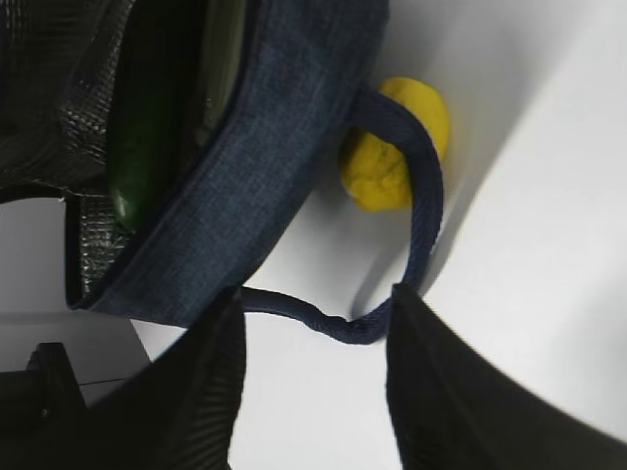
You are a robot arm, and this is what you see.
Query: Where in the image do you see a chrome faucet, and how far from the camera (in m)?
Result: Not in view.
